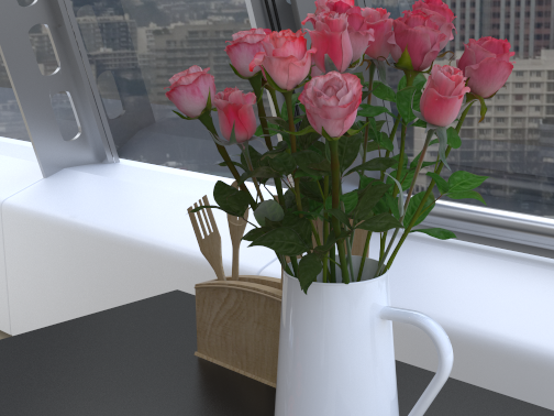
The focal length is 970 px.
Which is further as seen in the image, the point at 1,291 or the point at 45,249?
the point at 1,291

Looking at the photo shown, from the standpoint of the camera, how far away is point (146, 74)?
12.5 ft

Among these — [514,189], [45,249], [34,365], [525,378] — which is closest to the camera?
[34,365]

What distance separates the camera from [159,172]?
4027mm

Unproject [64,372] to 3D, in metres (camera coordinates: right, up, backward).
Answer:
(-0.35, -0.27, -1.58)

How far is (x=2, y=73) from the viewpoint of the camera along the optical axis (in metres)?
4.63

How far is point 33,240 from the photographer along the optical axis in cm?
384

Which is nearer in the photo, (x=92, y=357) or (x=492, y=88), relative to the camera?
(x=492, y=88)

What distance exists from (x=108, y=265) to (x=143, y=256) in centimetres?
23

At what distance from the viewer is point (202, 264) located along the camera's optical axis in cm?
309

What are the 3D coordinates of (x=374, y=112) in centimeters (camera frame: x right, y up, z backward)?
(10, 10, -103)

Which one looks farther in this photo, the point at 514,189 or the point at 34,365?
the point at 514,189

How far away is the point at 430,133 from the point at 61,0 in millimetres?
3256

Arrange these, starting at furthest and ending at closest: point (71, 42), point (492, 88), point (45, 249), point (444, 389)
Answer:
point (71, 42), point (45, 249), point (444, 389), point (492, 88)

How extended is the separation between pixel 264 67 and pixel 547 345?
1.52m

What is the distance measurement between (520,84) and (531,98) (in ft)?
0.16

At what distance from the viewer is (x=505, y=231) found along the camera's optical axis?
2668 millimetres

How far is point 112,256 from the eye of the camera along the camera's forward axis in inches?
136

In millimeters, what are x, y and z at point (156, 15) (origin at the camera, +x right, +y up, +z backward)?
(-445, 708, -3586)

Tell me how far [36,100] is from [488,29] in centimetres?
211

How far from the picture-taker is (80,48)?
4053 mm

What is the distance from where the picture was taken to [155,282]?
3.29 meters

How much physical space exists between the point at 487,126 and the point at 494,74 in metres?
1.75
